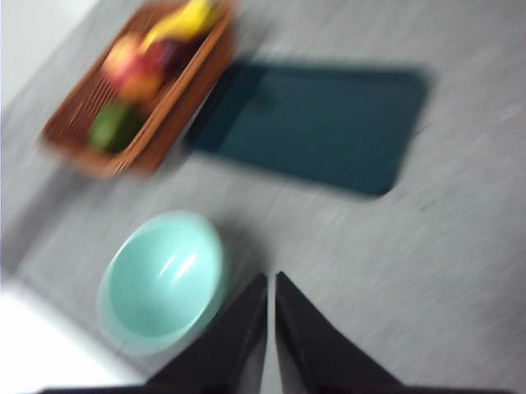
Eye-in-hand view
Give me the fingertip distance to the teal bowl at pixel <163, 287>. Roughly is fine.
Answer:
Close to 0.29 meters.
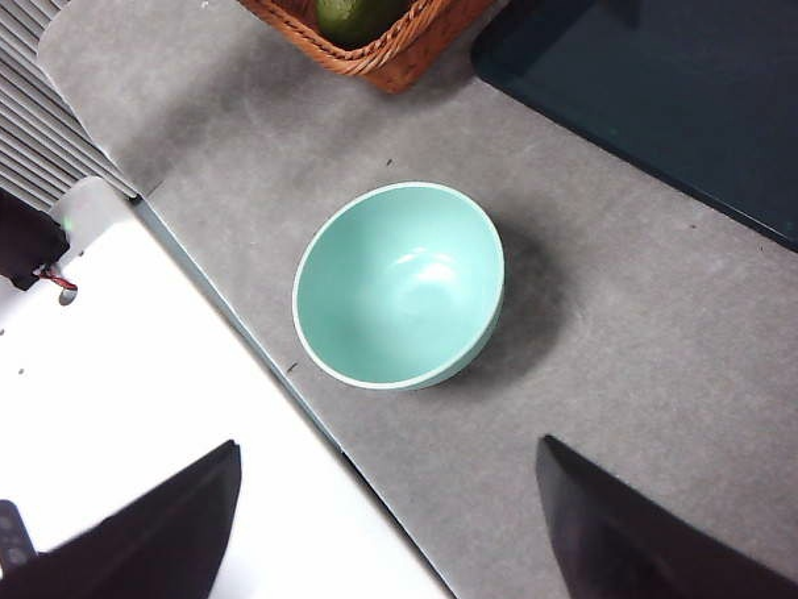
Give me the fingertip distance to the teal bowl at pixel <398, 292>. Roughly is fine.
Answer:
Close to 0.25 meters.
